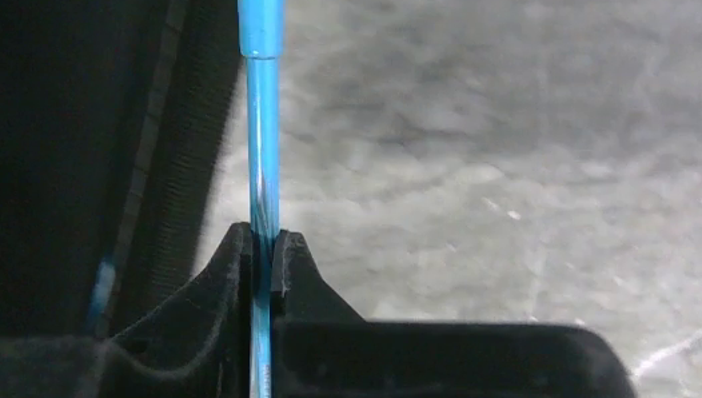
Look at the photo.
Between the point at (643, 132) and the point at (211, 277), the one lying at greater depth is the point at (643, 132).
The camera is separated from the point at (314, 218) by 8.1 inches.
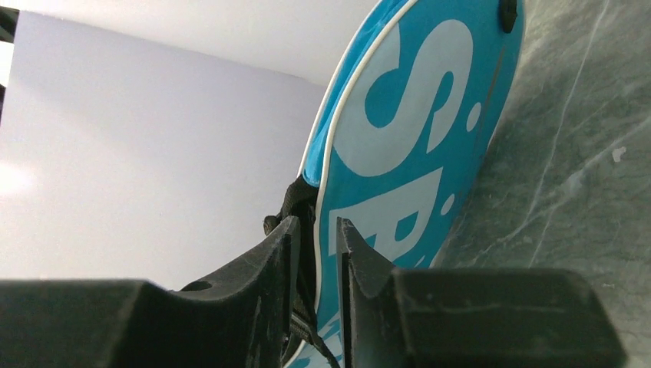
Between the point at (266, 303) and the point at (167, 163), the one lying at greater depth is the point at (167, 163).
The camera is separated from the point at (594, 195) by 8.5 inches.
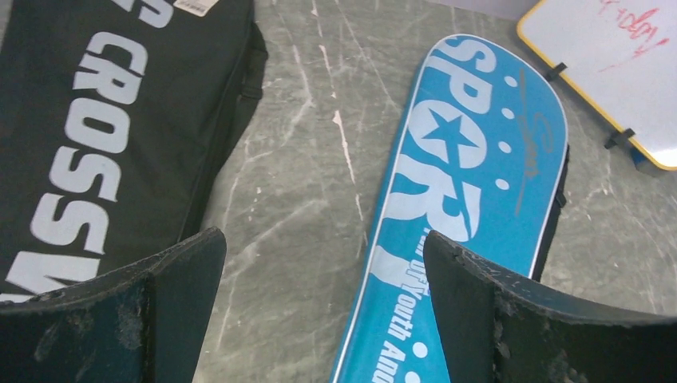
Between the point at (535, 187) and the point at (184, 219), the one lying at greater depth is the point at (535, 187).
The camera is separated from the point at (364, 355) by 10.3 inches.
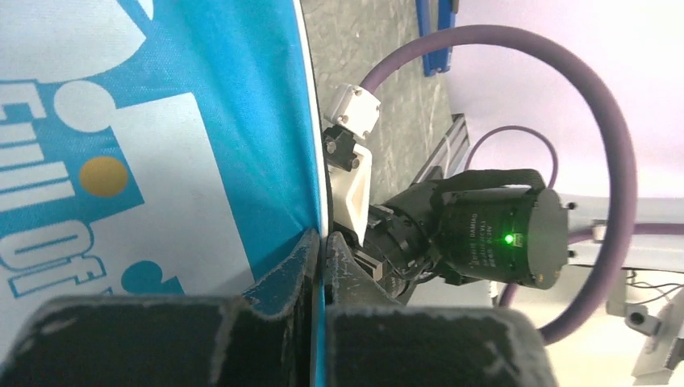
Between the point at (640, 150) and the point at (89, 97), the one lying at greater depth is the point at (640, 150).
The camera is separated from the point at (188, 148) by 6.1 inches.
